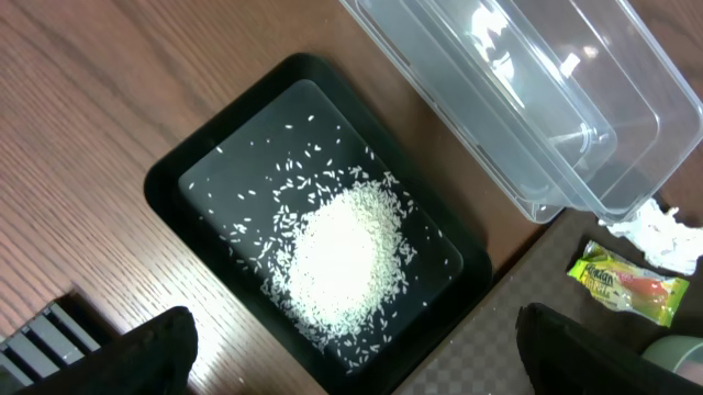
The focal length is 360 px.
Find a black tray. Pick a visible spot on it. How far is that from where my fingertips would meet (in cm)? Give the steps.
Where the fingertips would meet: pixel (351, 324), depth: about 9.5 cm
Black tray: pixel (221, 165), depth: about 32.6 cm
Ahead = object depth - fingertip depth = 32.6 - 9.5 = 23.1 cm
Right of the fingertips: about -12.1 cm
Down from the fingertips: about -6.4 cm
Straight-line distance = sqrt(ahead^2 + right^2 + down^2) = sqrt(23.1^2 + (-12.1)^2 + (-6.4)^2) = 26.9 cm
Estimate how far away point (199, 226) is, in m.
0.322
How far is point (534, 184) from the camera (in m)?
0.336
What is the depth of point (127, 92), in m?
0.317
